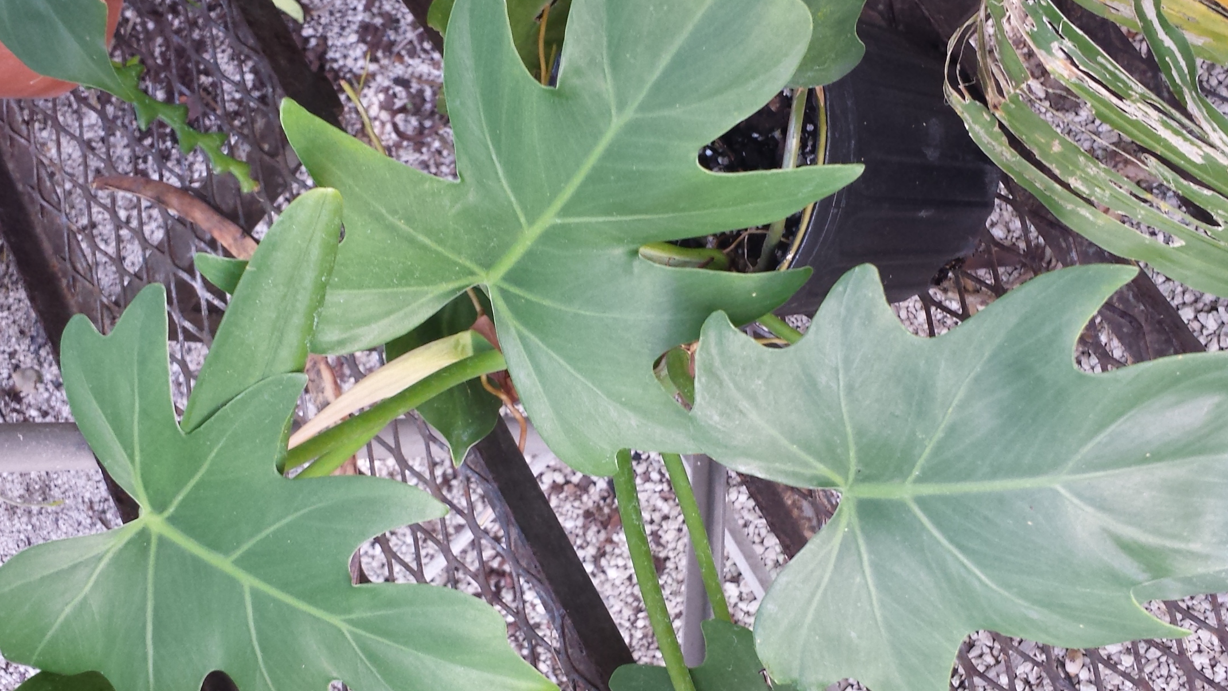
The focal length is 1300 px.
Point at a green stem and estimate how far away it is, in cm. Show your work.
Location: (382, 416)
Opposite edges: (279, 471), (502, 352)
Apparent size = √((502 - 279)² + (471 - 352)²) = 253 px
Actual size ≈ 9.0 cm
Distance from the camera = focal length × actual size / apparent size = 1300 × 9.0 / 253 = 46.2 cm
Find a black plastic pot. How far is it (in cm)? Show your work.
Location: (895, 180)
Opposite edges: (891, 300), (914, 49)
Apparent size = √((914 - 891)² + (300 - 49)²) = 252 px
Actual size ≈ 10.8 cm
Distance from the camera = focal length × actual size / apparent size = 1300 × 10.8 / 252 = 55.7 cm
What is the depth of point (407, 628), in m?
0.402
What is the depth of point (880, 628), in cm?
40.1
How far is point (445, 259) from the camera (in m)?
0.428
